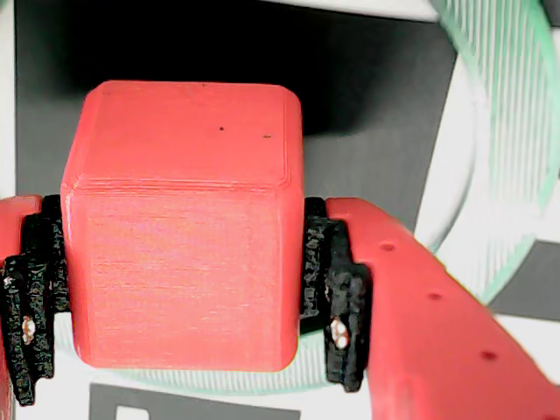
Need depth of the point at (x=374, y=161) from the camera.
[A] 0.115 metres
[B] 0.020 metres
[C] 0.036 metres
[D] 0.064 metres
=> D
Estimate how far from the lens the point at (x=407, y=91) is.
[A] 0.107 metres
[B] 0.062 metres
=> B
How far into the scene is the point at (x=442, y=172), counting from the camera?
[A] 0.017 metres
[B] 0.065 metres
[C] 0.130 metres
[D] 0.033 metres
=> B
distance camera the point at (x=437, y=177)
[A] 0.066 metres
[B] 0.035 metres
=> A
what's the real distance the point at (x=374, y=161) to the point at (x=407, y=91)
Give it in m.
=> 0.009 metres
What's the 3D distance the point at (x=437, y=177) to the point at (x=466, y=167), in m?
=> 0.003 metres
Can you tell how far the point at (x=466, y=167) is from the camera?
[A] 0.065 metres
[B] 0.044 metres
=> A
